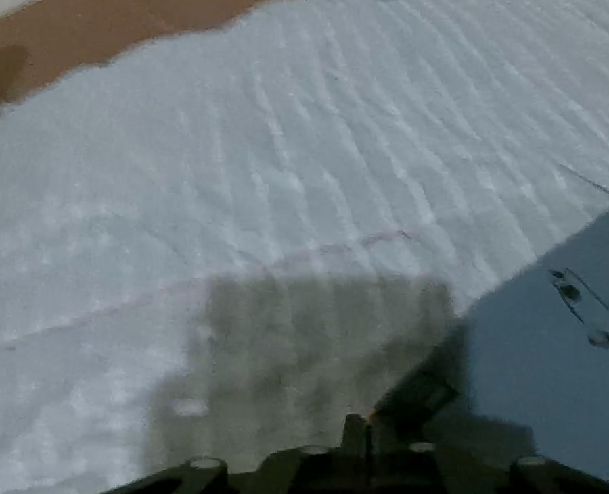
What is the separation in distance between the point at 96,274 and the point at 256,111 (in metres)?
0.138

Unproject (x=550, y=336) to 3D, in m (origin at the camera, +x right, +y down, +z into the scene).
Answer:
(0.091, 0.032, 0.168)

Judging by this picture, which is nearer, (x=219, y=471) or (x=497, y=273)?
(x=219, y=471)

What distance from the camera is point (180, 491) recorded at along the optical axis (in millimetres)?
82

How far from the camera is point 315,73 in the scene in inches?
12.75

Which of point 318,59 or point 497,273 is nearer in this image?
point 497,273

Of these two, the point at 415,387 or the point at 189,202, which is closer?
the point at 415,387

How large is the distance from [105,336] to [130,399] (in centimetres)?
3.7

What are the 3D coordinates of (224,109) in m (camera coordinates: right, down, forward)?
(-0.052, -0.088, 0.312)

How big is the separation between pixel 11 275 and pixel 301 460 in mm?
231

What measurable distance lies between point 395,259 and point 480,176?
0.069m

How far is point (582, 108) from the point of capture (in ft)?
0.876

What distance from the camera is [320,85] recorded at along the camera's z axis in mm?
313

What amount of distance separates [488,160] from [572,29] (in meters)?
0.197

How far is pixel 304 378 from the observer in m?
0.182

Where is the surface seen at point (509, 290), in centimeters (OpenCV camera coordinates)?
(8.1, 1.6, 18.7)

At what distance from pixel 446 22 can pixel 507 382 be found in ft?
0.987

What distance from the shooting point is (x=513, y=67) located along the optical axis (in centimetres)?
30.4

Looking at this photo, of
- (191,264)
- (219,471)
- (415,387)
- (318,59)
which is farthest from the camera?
(318,59)

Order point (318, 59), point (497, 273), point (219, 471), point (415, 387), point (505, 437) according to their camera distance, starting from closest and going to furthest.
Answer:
1. point (219, 471)
2. point (505, 437)
3. point (415, 387)
4. point (497, 273)
5. point (318, 59)

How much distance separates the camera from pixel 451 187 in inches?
9.31

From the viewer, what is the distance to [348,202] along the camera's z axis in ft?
0.787

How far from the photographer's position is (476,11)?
36.6cm
